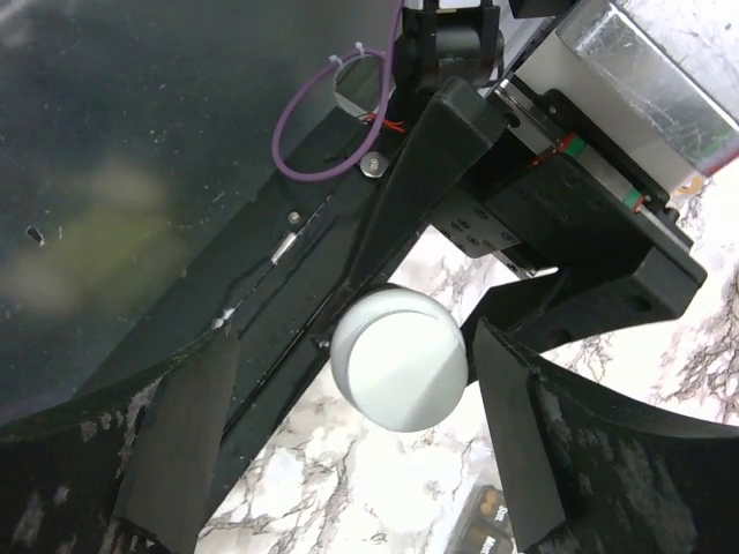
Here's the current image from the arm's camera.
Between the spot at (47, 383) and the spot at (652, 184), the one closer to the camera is the spot at (652, 184).
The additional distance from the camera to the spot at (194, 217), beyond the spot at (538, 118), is 313 millimeters.
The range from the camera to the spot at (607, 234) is 142 millimeters.
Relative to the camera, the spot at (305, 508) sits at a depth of 378 millimeters.
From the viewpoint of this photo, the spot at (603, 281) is 140 millimeters away.
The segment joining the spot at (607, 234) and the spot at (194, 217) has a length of 397 millimeters.
